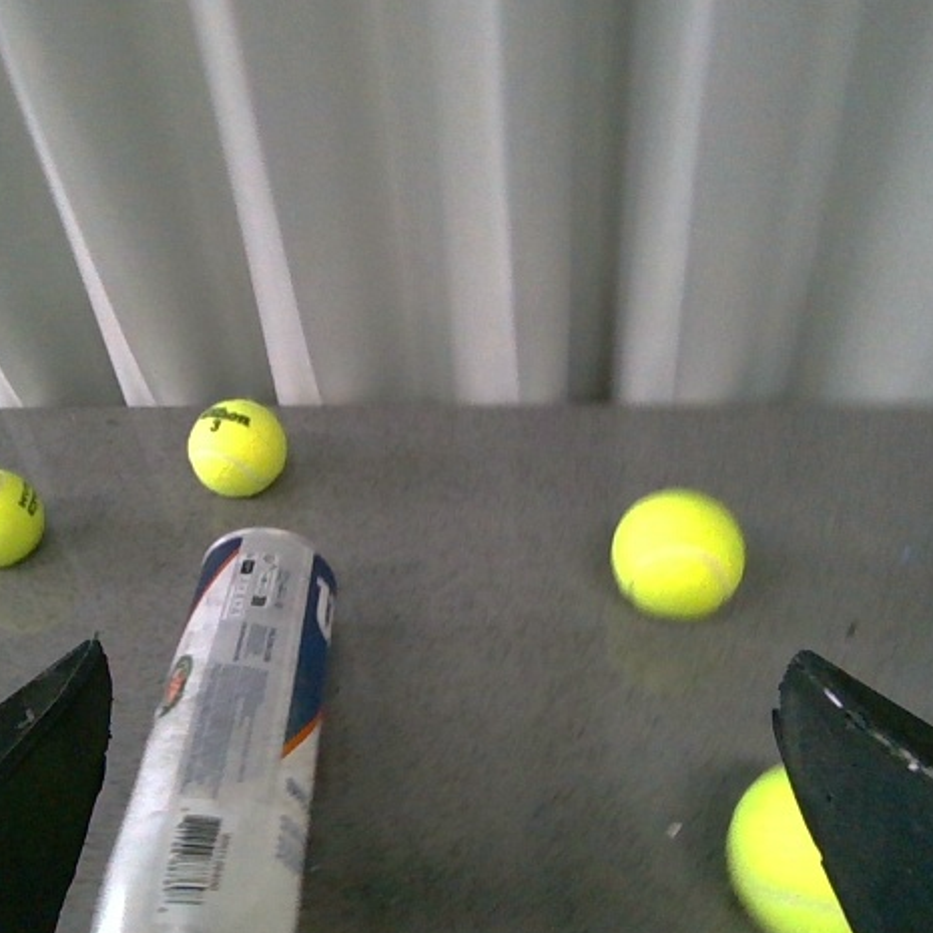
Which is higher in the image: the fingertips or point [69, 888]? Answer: The fingertips
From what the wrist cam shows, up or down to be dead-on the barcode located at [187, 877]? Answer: Down
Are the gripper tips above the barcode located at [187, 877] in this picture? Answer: Yep
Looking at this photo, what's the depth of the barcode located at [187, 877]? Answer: Around 28.7 centimetres
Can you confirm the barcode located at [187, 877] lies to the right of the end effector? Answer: Nope
